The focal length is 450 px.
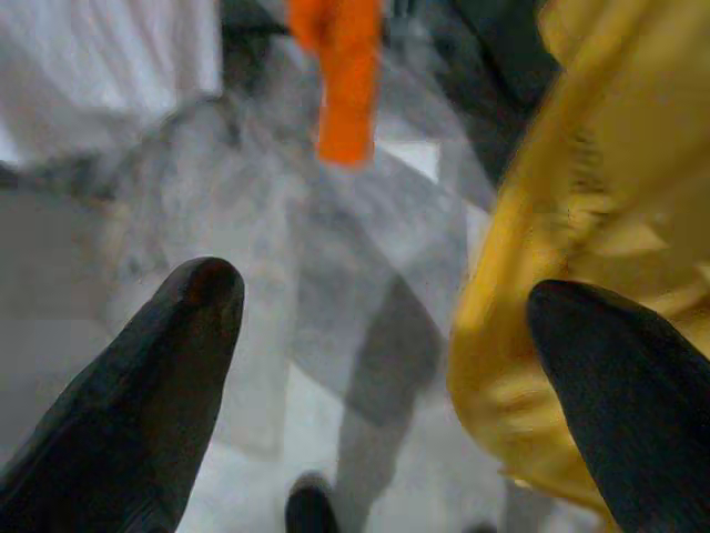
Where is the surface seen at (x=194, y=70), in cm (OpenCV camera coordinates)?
(-22.7, -27.7, 63.1)

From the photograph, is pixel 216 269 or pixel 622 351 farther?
pixel 216 269

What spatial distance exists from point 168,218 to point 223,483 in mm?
433

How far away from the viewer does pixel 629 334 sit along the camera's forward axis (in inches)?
2.84

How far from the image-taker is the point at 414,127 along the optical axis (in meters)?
0.898

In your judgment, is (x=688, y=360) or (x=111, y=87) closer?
(x=688, y=360)

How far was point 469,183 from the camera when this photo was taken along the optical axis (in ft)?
2.866

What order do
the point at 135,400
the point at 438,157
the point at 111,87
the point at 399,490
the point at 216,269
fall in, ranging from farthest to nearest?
the point at 438,157 > the point at 399,490 > the point at 111,87 > the point at 216,269 > the point at 135,400

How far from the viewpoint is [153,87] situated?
19.44 inches

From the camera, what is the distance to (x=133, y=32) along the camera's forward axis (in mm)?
442

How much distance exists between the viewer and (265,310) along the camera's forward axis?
72.6cm

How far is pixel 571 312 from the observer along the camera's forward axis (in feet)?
0.281

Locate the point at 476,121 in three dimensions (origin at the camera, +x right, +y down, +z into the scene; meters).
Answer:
(0.251, -0.301, 0.927)

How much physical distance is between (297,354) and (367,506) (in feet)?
0.806

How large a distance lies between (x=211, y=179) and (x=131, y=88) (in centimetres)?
31.9

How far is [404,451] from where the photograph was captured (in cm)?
68.8

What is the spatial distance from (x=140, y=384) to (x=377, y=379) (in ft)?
2.231

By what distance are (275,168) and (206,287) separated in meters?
0.768

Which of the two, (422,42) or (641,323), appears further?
(422,42)

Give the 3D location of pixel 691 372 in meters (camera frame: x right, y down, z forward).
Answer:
(0.048, 0.015, 0.063)

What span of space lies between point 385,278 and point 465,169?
289 millimetres

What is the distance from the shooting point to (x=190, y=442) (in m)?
0.075

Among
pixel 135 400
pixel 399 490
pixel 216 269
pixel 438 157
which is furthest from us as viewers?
pixel 438 157
